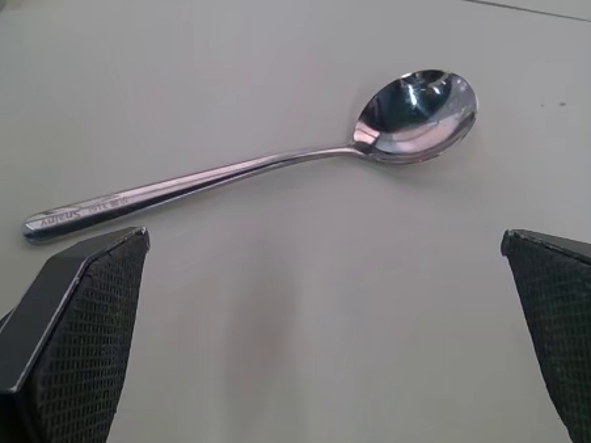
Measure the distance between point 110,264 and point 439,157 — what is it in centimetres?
16.6

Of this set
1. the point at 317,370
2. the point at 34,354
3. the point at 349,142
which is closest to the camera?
the point at 34,354

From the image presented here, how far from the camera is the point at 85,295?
0.07 metres

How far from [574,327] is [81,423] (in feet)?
0.24

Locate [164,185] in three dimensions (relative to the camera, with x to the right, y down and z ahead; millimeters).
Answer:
(-46, -13, 179)

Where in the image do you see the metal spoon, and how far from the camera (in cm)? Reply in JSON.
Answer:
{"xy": [265, 165], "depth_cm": 19.5}

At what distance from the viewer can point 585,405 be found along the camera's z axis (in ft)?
0.26

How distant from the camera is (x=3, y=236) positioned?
16.1cm

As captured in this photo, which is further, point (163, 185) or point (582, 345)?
point (163, 185)

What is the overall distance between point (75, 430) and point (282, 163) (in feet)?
0.47

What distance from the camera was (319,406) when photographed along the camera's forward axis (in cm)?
14.9

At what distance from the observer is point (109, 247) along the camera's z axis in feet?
0.27

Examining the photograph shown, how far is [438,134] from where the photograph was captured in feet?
0.67

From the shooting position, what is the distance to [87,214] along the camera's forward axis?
166 mm

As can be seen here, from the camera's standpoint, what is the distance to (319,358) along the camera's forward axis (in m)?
0.16

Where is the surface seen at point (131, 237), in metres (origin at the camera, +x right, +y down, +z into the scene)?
(-0.031, 0.003, 0.095)

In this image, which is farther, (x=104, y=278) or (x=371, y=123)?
(x=371, y=123)
